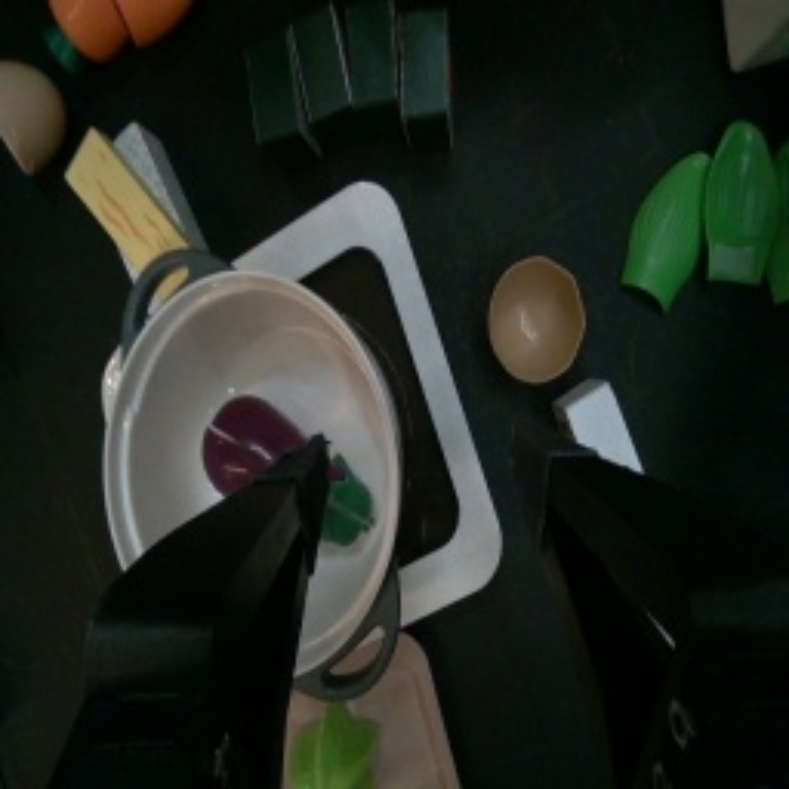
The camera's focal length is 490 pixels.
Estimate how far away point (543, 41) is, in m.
0.225
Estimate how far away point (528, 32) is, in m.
0.226
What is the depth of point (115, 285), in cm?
26.5
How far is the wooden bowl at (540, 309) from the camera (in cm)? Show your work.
True size: about 4.0 cm
Opposite edges: (488, 320), (584, 320)
Size in pixels = 584 - 488 = 96 px
Distance = focal length * true size / size in pixels = 490 * 4.0 / 96 = 20.4 cm
